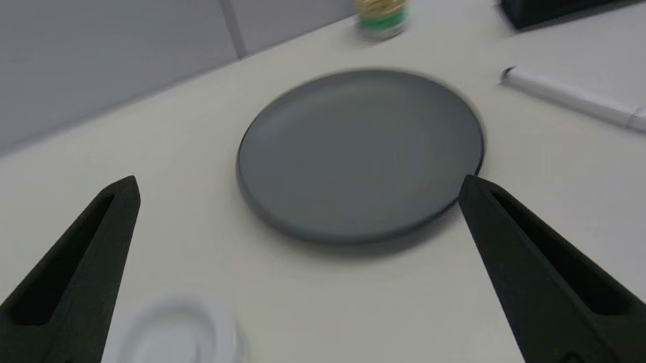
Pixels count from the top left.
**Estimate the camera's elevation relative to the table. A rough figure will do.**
about 30 centimeters

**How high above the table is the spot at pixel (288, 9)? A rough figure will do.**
about 4 centimeters

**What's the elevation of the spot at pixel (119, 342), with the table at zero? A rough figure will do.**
about 3 centimeters

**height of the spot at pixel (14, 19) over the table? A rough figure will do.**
about 14 centimeters

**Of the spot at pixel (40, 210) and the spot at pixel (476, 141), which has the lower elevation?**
the spot at pixel (40, 210)

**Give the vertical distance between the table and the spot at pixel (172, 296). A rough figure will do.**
about 3 centimeters

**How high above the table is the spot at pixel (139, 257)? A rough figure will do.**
about 0 centimeters

